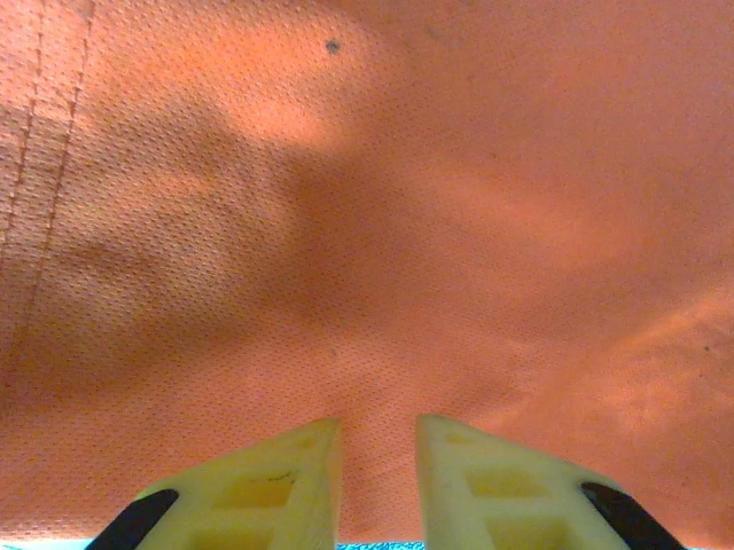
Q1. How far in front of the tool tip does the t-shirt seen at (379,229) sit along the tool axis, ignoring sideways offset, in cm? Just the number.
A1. 4.2

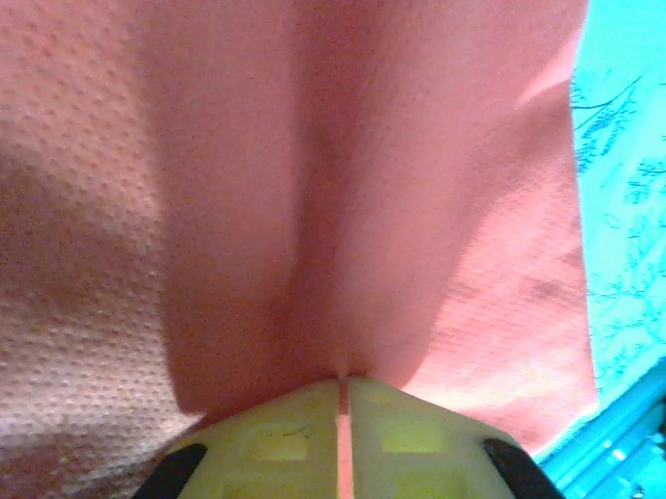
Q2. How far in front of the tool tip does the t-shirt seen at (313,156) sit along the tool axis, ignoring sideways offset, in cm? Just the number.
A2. 0.7

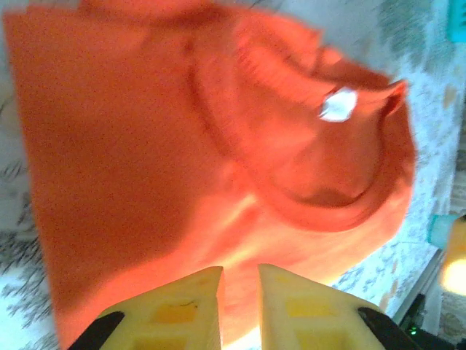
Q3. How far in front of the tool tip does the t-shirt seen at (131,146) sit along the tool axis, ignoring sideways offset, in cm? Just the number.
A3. 2.2

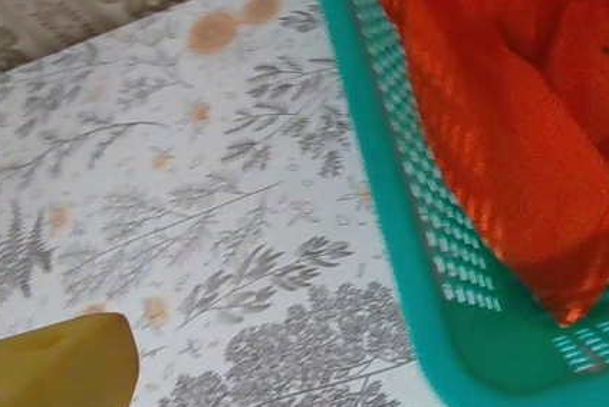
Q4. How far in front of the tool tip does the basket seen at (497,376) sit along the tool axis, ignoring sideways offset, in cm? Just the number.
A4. 6.3

